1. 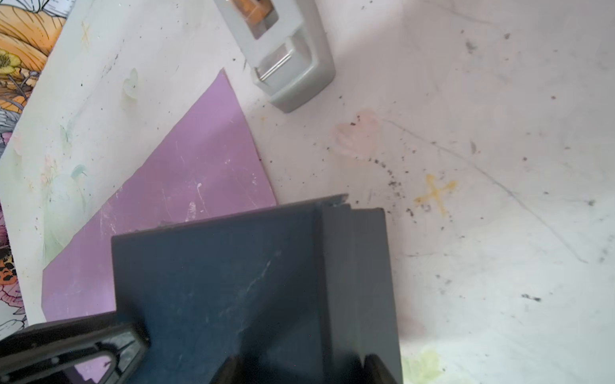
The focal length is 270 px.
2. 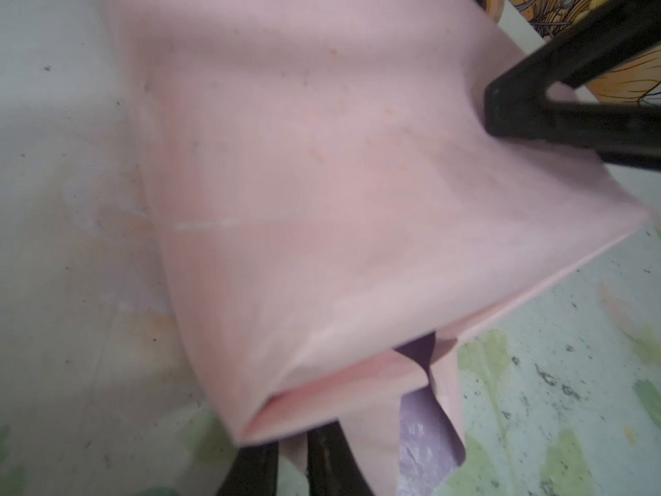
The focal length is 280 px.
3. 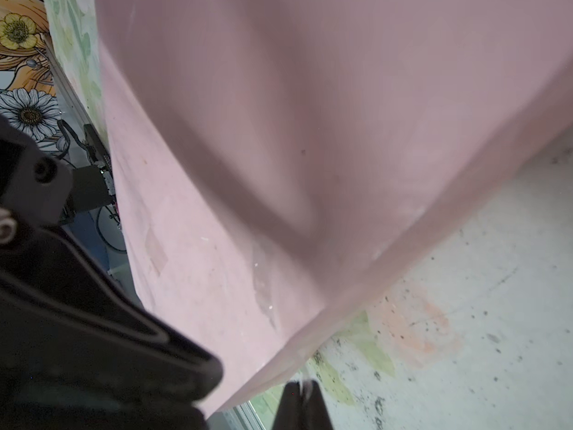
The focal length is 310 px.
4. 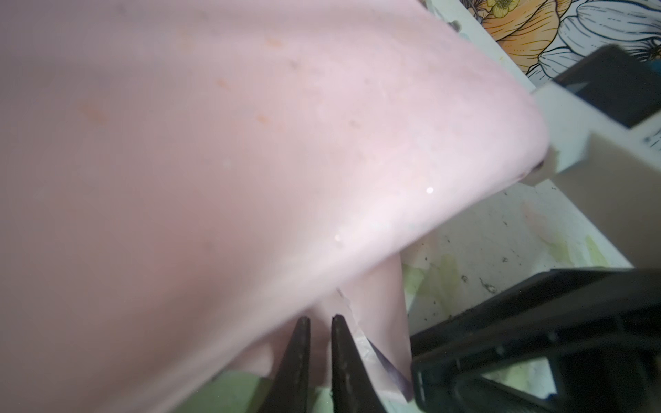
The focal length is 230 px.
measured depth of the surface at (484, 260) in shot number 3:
11.5cm
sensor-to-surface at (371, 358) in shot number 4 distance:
10.0cm
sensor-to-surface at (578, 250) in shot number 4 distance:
22.4cm
